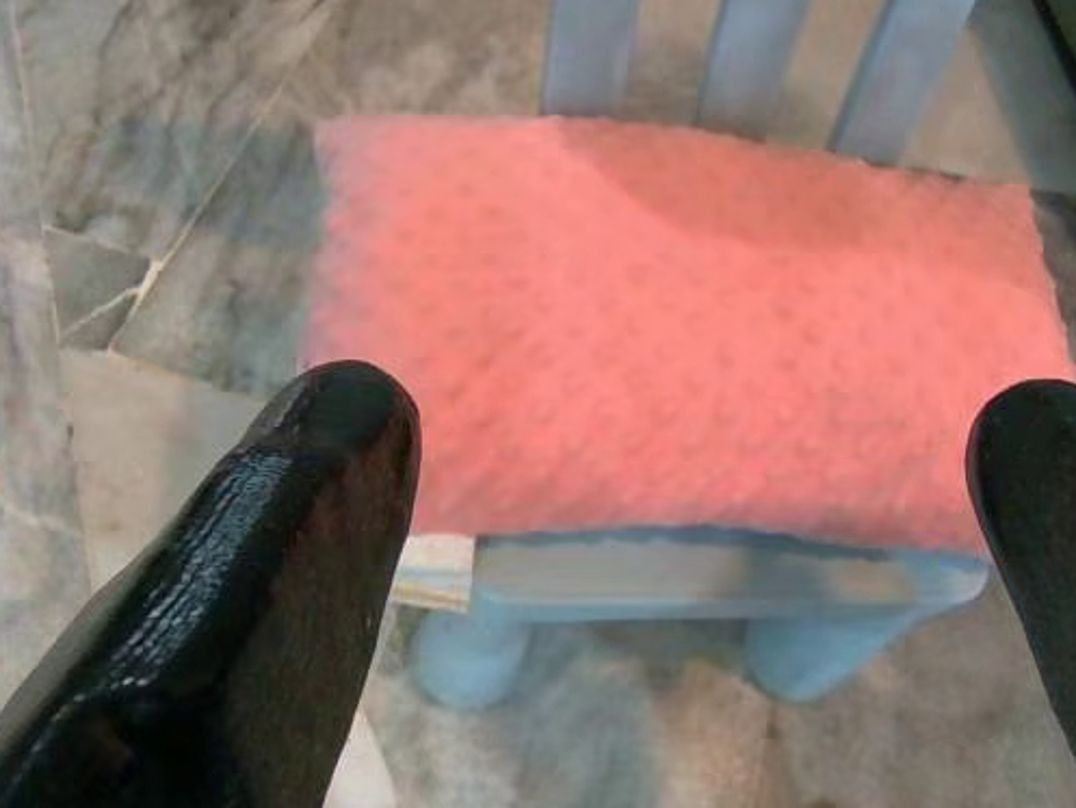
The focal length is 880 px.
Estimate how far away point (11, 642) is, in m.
0.631
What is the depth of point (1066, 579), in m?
0.083
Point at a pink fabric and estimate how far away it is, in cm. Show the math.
Location: (639, 323)
Edge pixels: (311, 319), (1064, 345)
Size in the image = √((1064 - 311)² + (345 - 319)²) = 753 px
Physical size ≈ 38.2 cm
Depth = focal length × physical size / size in the image = 880 × 38.2 / 753 = 44.6 cm
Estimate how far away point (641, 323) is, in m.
0.407
